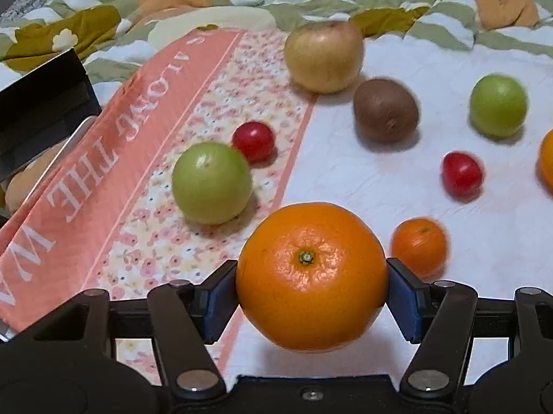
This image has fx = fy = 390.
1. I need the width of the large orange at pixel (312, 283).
5.3 centimeters.
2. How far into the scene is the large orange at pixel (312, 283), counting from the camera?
12.2 centimeters.
